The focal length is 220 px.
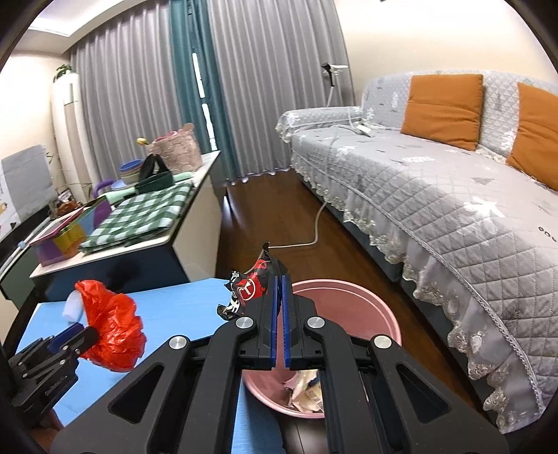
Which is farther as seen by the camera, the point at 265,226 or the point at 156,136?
the point at 156,136

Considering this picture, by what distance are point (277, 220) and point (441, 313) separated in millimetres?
973

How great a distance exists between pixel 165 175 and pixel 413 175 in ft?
2.422

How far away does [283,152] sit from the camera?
2.114m

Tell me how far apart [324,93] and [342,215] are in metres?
1.665

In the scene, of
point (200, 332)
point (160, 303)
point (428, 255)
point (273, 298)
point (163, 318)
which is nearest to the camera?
point (273, 298)

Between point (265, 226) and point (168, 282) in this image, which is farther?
point (265, 226)

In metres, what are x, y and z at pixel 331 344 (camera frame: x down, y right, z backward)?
(0.040, 0.018, -0.065)

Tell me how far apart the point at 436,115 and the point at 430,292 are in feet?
2.782

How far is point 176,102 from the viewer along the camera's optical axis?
1.652 meters

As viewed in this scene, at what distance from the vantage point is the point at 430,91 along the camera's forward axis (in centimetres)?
71.3

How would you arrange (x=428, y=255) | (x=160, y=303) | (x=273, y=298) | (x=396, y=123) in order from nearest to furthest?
(x=273, y=298), (x=160, y=303), (x=428, y=255), (x=396, y=123)

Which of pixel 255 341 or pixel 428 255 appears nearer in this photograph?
pixel 255 341

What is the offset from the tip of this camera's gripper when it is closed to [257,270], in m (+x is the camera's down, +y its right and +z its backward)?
(-0.009, -0.015, -0.011)

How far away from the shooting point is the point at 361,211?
0.703 m

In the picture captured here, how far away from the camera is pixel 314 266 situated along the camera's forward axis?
83.2 cm

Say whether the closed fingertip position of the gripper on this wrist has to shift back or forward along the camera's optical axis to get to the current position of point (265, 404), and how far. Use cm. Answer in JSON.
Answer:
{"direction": "forward", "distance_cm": 7.9}

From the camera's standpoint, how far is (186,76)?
1536 mm

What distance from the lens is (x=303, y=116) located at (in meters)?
1.484

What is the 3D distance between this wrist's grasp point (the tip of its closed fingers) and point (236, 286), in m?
0.032

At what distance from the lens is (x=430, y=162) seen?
18.52 inches

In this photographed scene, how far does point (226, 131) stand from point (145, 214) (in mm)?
1751

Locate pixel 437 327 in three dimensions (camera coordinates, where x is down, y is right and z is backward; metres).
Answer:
(0.256, 0.416, -0.406)

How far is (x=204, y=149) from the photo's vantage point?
6.348 feet

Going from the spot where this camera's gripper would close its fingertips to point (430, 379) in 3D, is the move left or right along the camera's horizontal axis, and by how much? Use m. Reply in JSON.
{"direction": "right", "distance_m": 0.047}

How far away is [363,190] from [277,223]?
0.614m

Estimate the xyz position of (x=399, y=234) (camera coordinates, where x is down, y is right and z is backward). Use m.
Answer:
(0.014, 0.321, -0.508)
